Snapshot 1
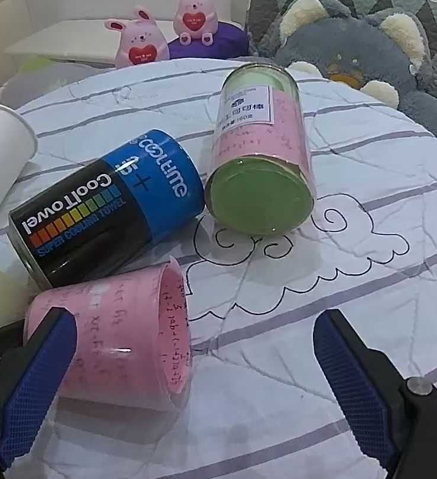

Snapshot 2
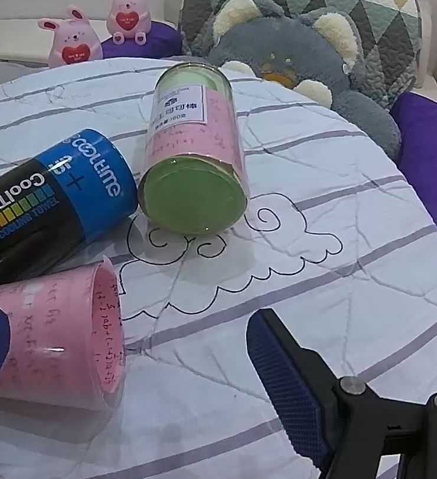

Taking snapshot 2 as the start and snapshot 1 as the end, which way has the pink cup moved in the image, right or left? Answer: Right
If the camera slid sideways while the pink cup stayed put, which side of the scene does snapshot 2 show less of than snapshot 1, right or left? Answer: Left
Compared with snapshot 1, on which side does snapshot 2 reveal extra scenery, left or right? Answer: Right
